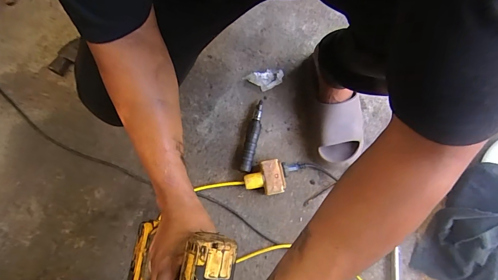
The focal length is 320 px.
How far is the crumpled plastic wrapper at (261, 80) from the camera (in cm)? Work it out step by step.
Edges: (243, 79), (282, 70)
Real span parallel to the image plane ≈ 9.8 cm
Span in the image = √((282 - 243)² + (79 - 70)²) = 40 px
Distance = focal length · real span / span in the image = 320 · 9.8 / 40 = 78.4 cm
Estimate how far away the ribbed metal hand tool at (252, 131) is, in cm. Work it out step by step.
Edges: (261, 99), (244, 172)
Real span parallel to the image plane ≈ 17.4 cm
Span in the image = √((261 - 244)² + (172 - 99)²) = 75 px
Distance = focal length · real span / span in the image = 320 · 17.4 / 75 = 74.2 cm
